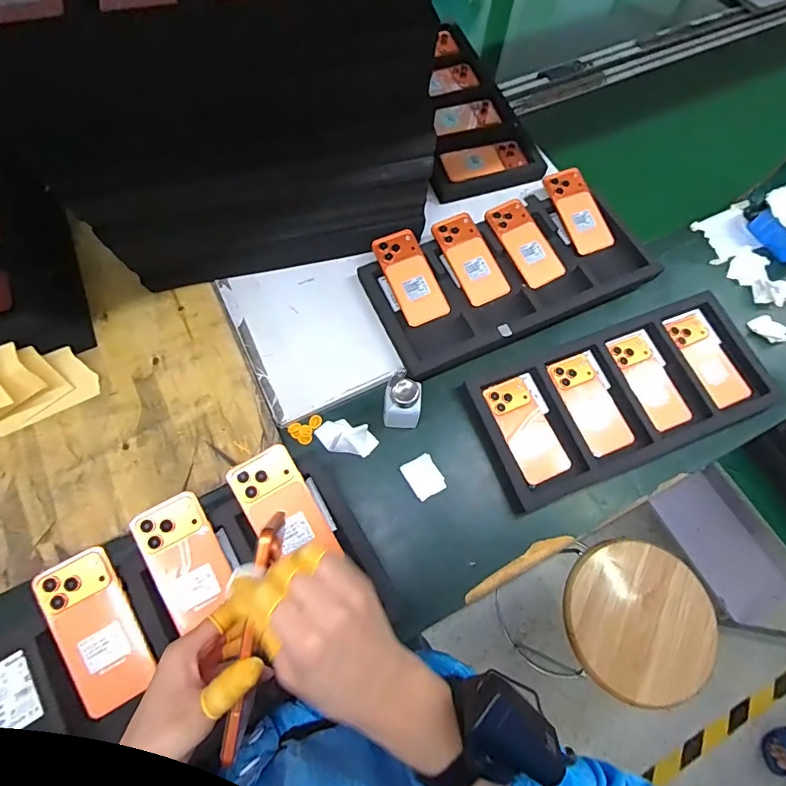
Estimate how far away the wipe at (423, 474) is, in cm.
67.9
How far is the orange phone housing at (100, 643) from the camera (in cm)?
47.8
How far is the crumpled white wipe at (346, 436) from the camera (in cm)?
69.1
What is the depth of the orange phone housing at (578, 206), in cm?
82.3
